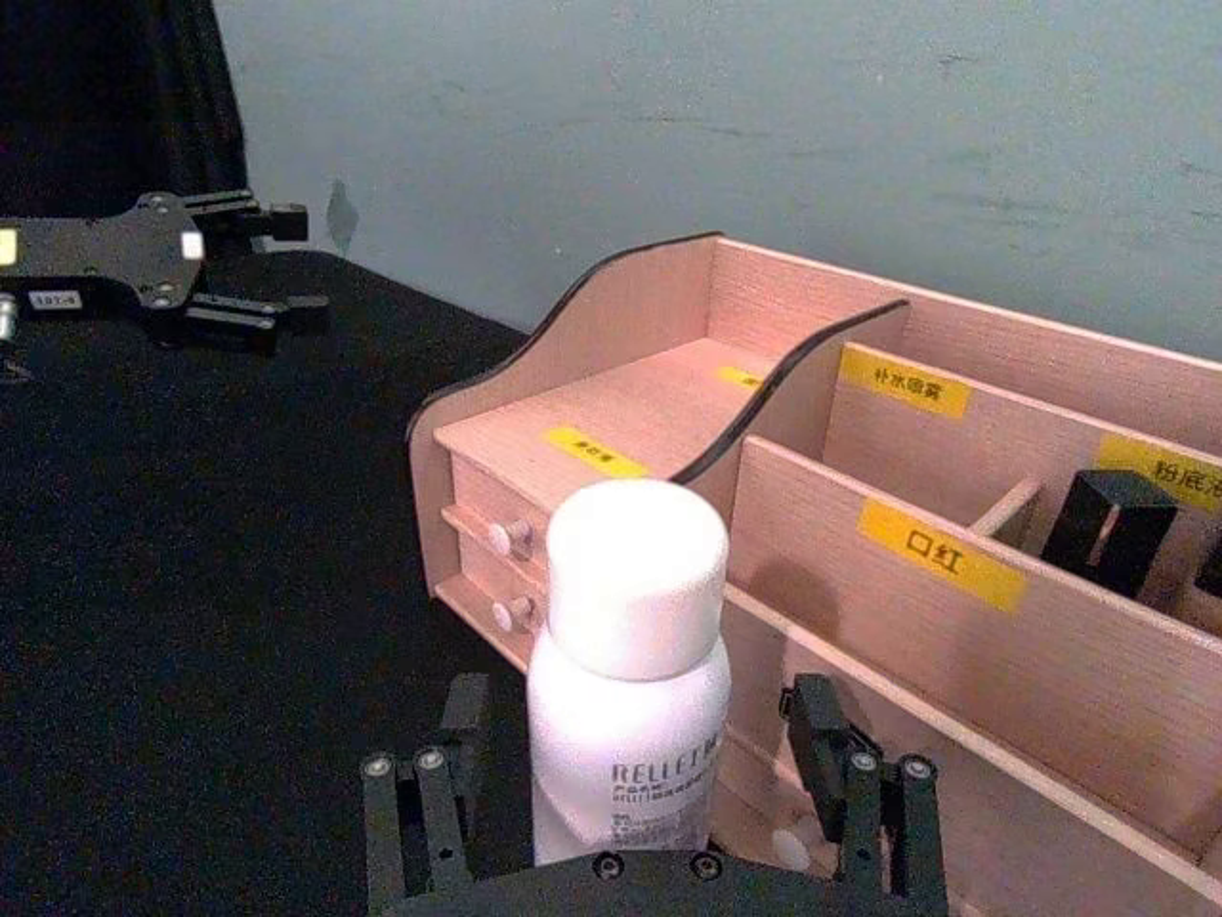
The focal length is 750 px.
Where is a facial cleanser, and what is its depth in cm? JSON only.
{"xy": [629, 709], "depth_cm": 14.2}
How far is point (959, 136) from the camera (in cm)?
35.9
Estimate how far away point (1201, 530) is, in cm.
22.0
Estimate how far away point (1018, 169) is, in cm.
34.6
